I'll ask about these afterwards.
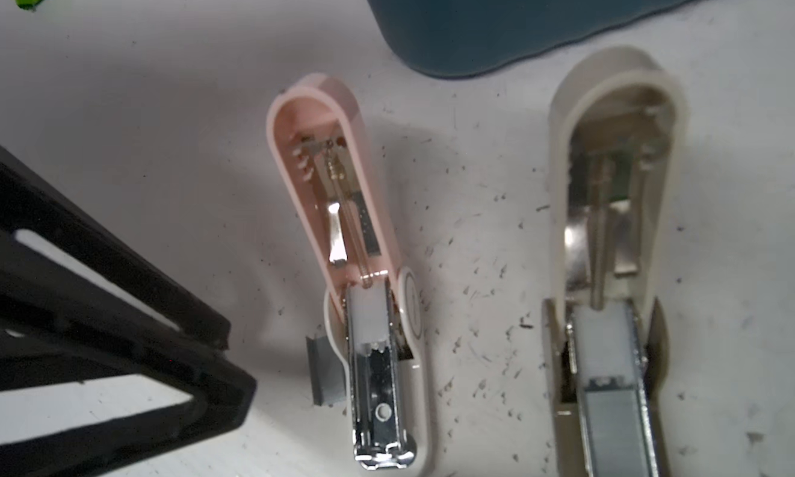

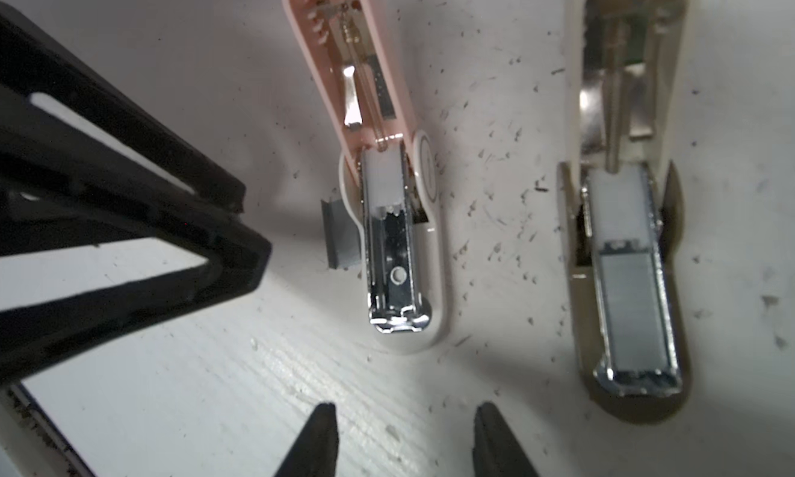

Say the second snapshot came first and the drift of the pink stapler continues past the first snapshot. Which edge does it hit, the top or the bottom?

The bottom.

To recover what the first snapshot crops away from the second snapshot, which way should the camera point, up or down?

Down.

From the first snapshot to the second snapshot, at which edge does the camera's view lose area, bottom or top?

Top.

